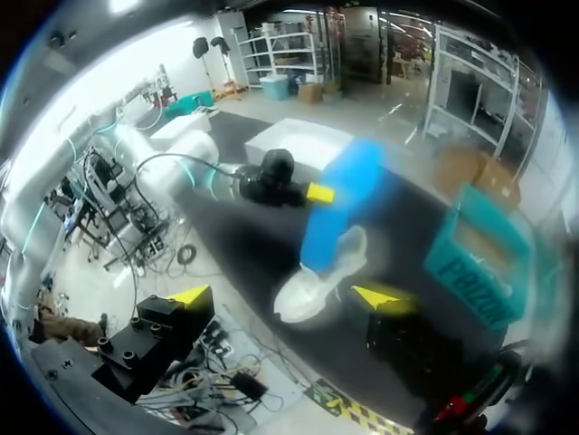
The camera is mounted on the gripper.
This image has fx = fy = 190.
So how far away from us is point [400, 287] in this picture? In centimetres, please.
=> 42.0 cm
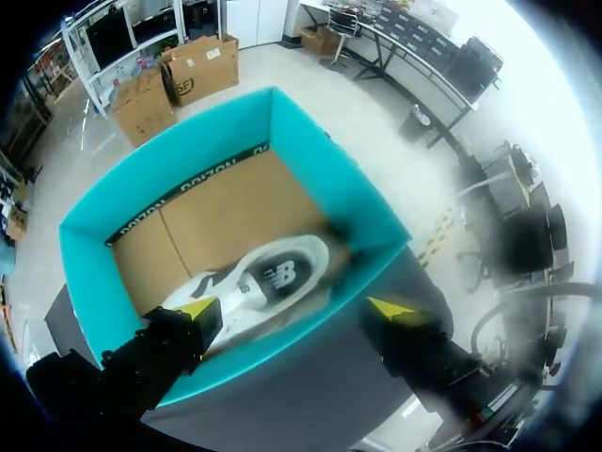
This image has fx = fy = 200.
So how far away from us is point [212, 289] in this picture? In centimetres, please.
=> 21.6 cm
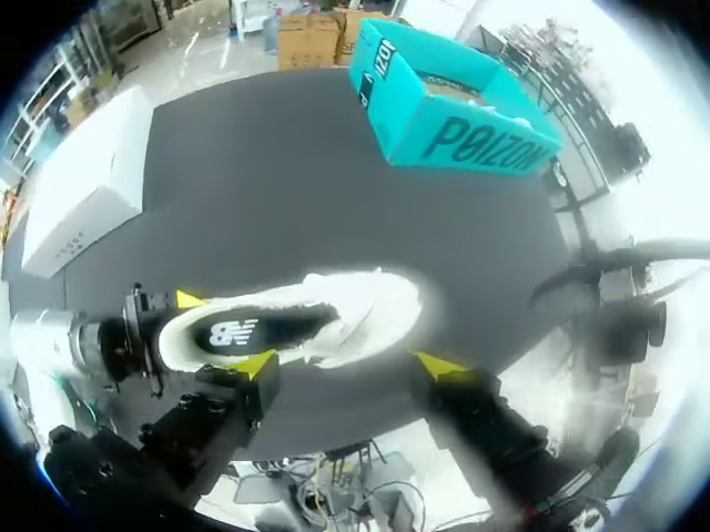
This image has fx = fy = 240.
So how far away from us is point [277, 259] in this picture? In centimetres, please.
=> 29.4 cm
